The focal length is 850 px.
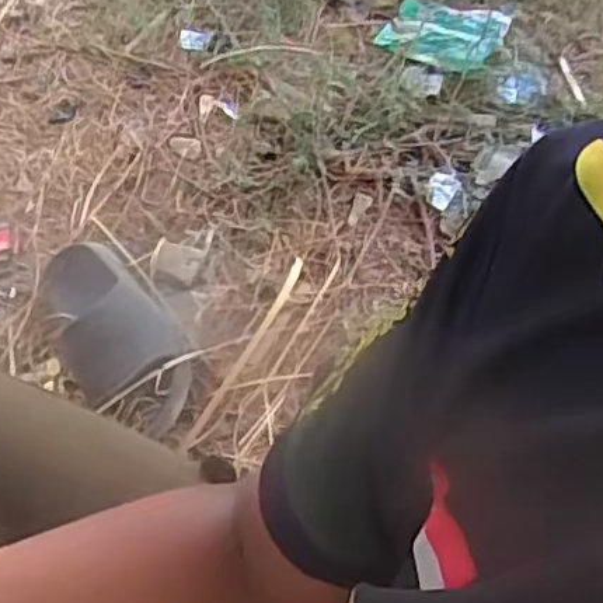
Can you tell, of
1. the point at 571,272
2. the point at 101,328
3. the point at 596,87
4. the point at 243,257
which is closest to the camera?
the point at 571,272

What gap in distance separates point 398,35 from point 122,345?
60.4 centimetres

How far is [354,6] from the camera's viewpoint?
126.5cm

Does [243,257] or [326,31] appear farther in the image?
[326,31]

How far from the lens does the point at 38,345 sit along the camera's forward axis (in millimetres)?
1009

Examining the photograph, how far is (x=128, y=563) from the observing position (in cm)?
38.7

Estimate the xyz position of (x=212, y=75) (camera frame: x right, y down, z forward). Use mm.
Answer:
(-127, -322, 1196)

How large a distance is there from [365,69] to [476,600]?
1025 millimetres

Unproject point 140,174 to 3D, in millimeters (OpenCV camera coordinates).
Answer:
(-215, -170, 1132)

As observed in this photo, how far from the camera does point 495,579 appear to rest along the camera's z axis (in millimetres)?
240

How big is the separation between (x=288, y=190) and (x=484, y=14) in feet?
1.343

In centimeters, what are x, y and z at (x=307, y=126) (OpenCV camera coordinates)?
(0.8, -23.0, 111.2)

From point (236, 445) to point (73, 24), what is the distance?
2.437ft

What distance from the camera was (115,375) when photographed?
91.1 cm

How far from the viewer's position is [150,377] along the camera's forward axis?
904 millimetres

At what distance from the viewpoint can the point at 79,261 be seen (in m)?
1.003

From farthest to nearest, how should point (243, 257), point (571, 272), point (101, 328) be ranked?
point (243, 257), point (101, 328), point (571, 272)

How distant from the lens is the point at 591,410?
0.772ft

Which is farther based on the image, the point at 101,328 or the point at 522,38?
the point at 522,38

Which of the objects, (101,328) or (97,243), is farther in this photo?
(97,243)

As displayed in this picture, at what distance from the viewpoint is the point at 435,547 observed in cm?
27.5

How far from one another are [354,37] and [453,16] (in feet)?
0.479

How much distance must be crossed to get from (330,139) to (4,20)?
23.17 inches
